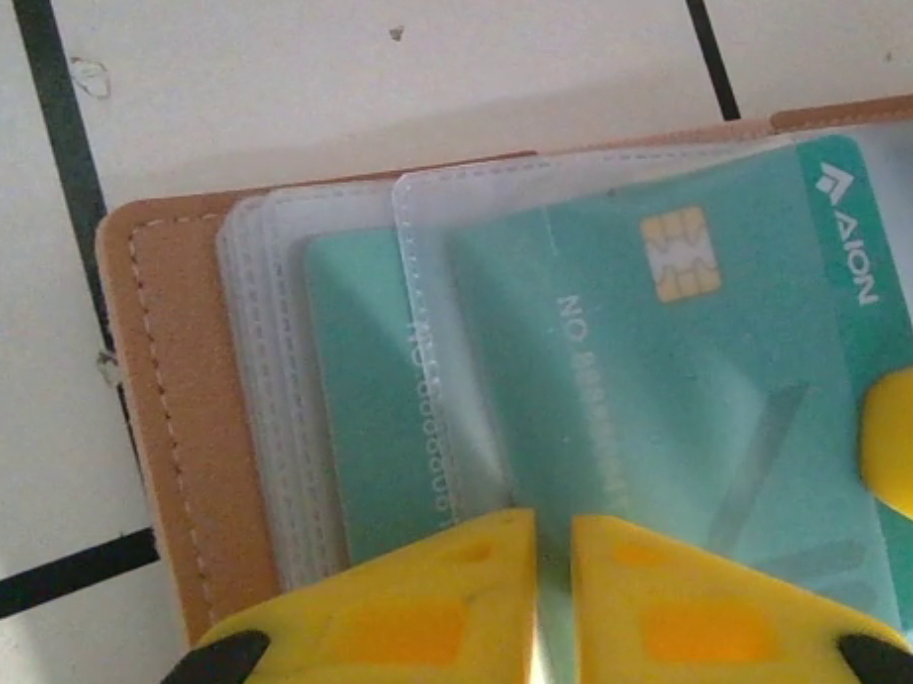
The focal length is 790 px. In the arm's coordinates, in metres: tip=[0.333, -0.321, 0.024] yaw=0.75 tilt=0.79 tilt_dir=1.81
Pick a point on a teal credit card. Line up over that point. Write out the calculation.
Teal credit card: at (686, 336)
Where the gripper would land: (500, 537)
Offset right in the picture ~ 0.014 m
Offset up in the picture ~ 0.025 m
Picture right, in the arm's axes = (cos(yaw), sin(yaw)) = (cos(0.75), sin(0.75)) = (0.732, 0.682)
Picture up, in the arm's axes = (-sin(yaw), cos(yaw)) = (-0.682, 0.732)
Move = offset right * picture right + offset up * picture up = 0.014 * (0.732, 0.682) + 0.025 * (-0.682, 0.732) = (-0.007, 0.028) m
Goal = tip + move = (0.333, -0.321) + (-0.007, 0.028) = (0.326, -0.293) m
Length of the move = sqrt((-0.007)**2 + 0.028**2) = 0.029 m
Lined up to begin with (within 0.02 m)? 0.029 >= 0.02, so no
